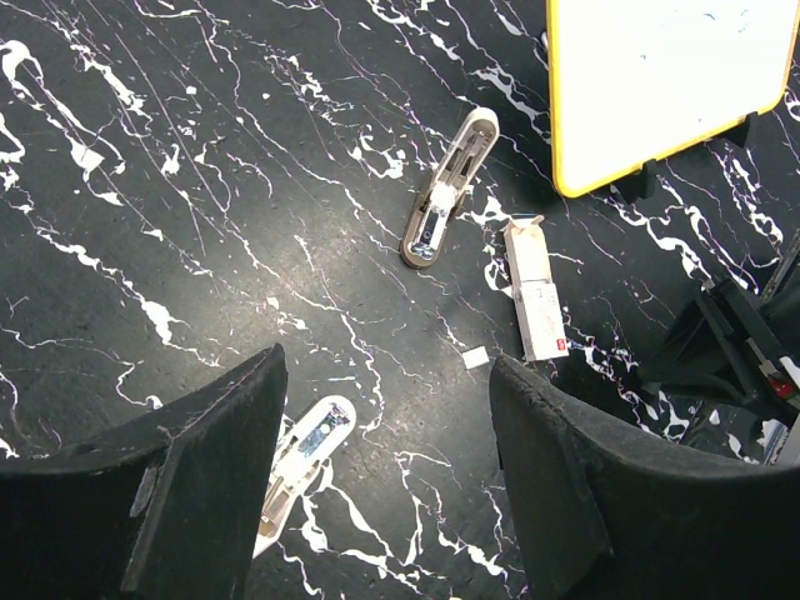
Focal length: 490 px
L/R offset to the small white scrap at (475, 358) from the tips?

It's 6.2cm to the right.

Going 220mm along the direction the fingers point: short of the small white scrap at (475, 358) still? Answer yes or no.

no

